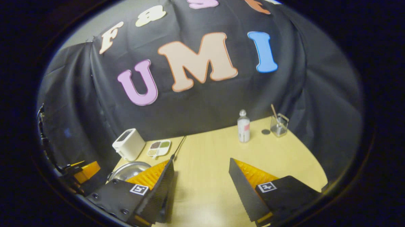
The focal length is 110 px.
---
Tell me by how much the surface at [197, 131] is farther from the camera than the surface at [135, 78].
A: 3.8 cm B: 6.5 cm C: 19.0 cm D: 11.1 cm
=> C
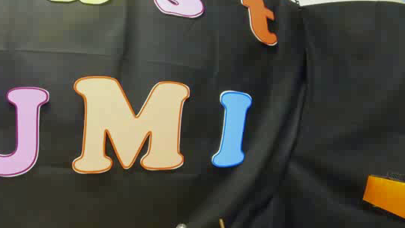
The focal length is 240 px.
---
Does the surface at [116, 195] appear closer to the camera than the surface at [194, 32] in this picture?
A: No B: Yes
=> B
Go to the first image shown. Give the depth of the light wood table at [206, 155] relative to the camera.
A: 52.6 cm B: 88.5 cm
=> A
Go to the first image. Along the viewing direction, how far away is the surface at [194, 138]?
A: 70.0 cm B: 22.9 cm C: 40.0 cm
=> A
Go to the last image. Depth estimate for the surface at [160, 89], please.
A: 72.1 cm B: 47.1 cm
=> A
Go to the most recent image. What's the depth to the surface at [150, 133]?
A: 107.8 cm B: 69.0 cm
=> B
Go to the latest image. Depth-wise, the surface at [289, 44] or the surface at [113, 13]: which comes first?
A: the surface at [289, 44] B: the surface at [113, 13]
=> B
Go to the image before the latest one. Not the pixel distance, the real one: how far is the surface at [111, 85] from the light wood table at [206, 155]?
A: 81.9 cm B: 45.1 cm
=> A
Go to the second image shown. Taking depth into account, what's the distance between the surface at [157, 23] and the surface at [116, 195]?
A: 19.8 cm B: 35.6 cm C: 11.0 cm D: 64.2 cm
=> D
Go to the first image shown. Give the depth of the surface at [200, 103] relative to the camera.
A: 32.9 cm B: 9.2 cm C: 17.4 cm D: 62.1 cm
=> D
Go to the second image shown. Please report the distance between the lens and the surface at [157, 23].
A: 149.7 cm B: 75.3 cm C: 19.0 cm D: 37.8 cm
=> B
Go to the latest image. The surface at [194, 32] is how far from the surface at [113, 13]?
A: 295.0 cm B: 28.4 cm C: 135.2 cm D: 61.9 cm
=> B
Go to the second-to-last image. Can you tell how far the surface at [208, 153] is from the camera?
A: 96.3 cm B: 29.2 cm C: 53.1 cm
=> C
